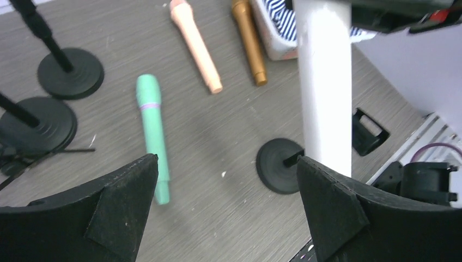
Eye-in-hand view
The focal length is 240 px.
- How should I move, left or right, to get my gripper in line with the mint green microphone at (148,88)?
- Left.
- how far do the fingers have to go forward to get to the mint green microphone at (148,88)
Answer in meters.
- 0.250 m.
